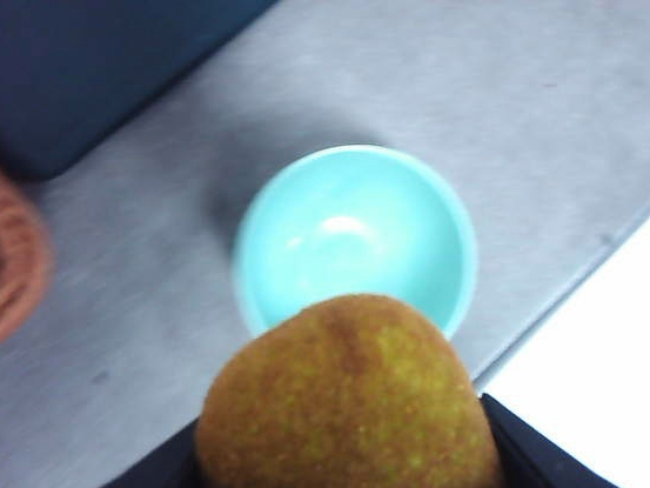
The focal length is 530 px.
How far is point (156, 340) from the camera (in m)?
0.306
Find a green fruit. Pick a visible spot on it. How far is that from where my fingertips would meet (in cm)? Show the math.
Where the fingertips would meet: pixel (363, 411), depth: about 12.3 cm
Green fruit: pixel (346, 449), depth: about 8.4 cm
Ahead = object depth - fingertip depth = 8.4 - 12.3 = -3.9 cm
Right of the fingertips: about -0.3 cm
Down from the fingertips: about -0.3 cm
Total distance = sqrt(ahead^2 + right^2 + down^2) = sqrt((-3.9)^2 + (-0.3)^2 + (-0.3)^2) = 3.9 cm
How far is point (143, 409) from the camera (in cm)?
30.4
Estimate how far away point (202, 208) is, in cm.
31.2
